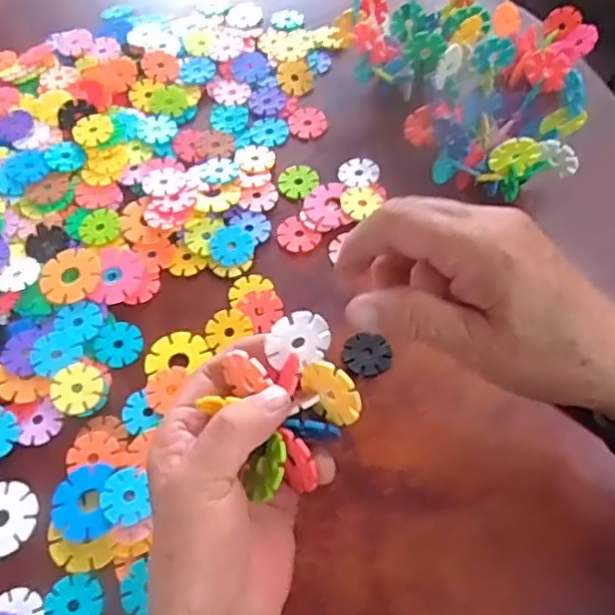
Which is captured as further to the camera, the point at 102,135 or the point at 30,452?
the point at 102,135

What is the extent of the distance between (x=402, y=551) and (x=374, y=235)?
0.624 feet

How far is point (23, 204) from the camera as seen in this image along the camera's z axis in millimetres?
451

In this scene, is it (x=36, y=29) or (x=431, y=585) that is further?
(x=36, y=29)

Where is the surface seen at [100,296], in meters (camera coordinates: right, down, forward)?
(-0.143, -0.008, 0.414)

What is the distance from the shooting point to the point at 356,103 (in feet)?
1.65

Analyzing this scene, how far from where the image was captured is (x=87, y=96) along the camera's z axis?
492mm

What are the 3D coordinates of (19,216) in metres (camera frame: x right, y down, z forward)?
(-0.215, -0.068, 0.447)

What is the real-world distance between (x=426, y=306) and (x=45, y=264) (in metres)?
0.30

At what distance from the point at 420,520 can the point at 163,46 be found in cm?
43.8

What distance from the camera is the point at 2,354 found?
39.3cm

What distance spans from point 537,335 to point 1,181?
0.41 meters

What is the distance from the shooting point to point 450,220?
23.5cm

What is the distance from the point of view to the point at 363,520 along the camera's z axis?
0.35m

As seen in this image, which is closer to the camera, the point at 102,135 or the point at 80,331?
the point at 80,331

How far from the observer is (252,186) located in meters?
0.46

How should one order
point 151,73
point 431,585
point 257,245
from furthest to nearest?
point 151,73 → point 257,245 → point 431,585

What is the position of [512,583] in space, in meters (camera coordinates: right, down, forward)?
(0.111, 0.149, 0.324)

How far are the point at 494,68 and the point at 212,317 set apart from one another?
27.3 cm

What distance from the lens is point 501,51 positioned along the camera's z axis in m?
0.43

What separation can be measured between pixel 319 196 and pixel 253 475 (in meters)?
0.25

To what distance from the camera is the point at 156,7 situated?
562 mm

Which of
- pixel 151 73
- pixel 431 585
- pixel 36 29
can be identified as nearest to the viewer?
pixel 431 585
